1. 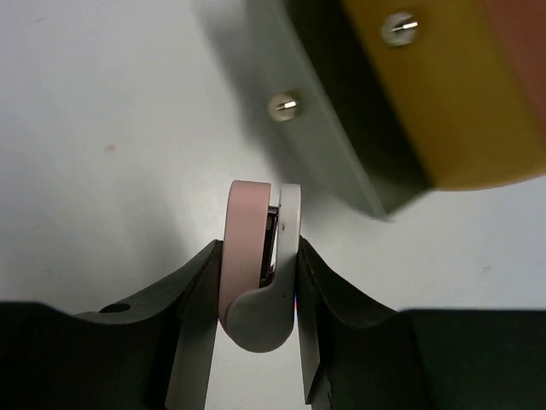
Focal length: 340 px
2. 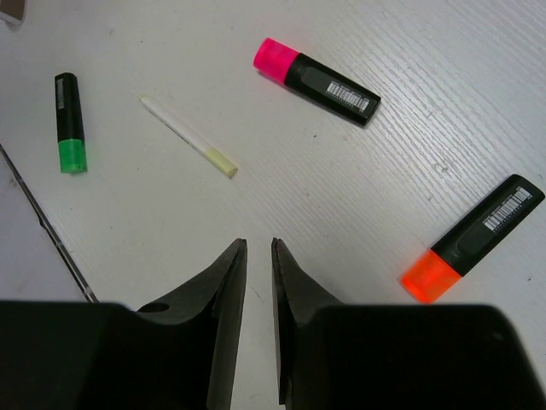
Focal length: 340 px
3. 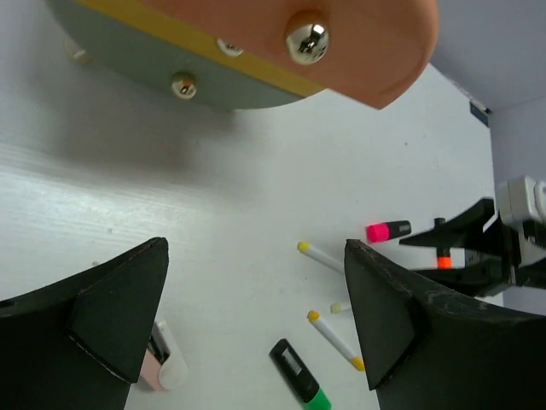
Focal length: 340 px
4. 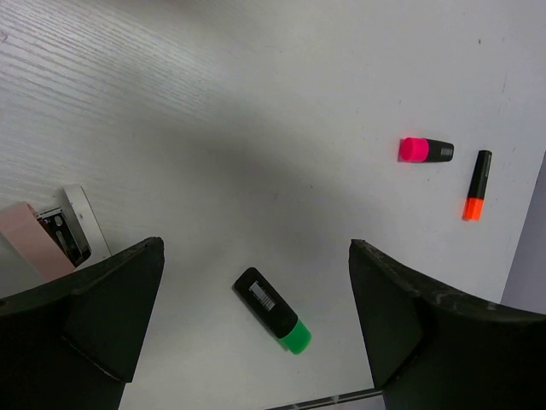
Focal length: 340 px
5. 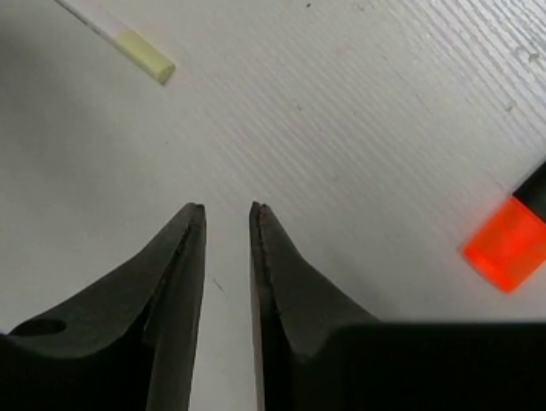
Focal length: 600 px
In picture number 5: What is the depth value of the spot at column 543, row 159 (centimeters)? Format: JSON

{"estimate_cm": 25}

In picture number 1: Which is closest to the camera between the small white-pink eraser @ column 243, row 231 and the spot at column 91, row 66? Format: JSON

{"estimate": "small white-pink eraser @ column 243, row 231"}

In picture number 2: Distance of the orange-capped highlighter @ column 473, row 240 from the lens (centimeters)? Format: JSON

{"estimate_cm": 22}

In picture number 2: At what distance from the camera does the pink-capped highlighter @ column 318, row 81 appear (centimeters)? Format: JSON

{"estimate_cm": 25}

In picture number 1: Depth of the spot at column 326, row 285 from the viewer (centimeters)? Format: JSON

{"estimate_cm": 9}

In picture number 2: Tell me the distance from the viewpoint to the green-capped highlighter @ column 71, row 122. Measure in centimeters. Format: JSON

{"estimate_cm": 34}

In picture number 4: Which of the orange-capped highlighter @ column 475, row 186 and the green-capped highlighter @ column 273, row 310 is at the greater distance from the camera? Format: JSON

{"estimate": "orange-capped highlighter"}

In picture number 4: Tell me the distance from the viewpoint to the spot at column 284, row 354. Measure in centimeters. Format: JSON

{"estimate_cm": 33}

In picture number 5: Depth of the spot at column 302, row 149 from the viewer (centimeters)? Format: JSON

{"estimate_cm": 28}

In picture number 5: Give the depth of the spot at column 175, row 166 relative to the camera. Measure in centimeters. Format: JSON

{"estimate_cm": 30}

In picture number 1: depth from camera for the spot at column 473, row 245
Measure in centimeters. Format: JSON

{"estimate_cm": 38}

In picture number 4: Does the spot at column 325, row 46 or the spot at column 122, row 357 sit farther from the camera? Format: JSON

{"estimate": "spot at column 325, row 46"}

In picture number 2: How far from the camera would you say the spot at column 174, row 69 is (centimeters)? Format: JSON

{"estimate_cm": 31}

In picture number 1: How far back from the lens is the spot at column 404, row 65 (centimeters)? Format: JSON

{"estimate_cm": 21}

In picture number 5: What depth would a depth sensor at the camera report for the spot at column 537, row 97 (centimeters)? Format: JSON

{"estimate_cm": 25}

